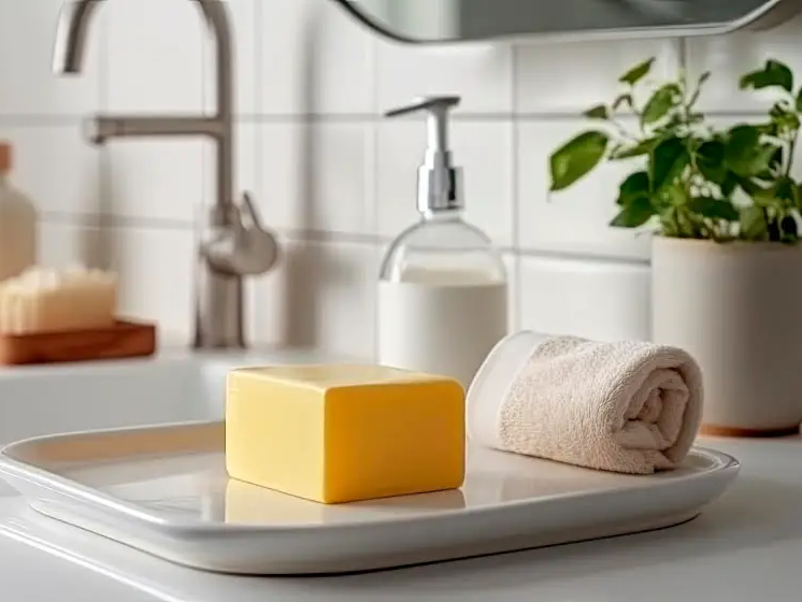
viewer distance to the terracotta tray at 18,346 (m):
1.52
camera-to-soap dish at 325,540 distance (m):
0.99
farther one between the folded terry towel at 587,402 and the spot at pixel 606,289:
spot at pixel 606,289
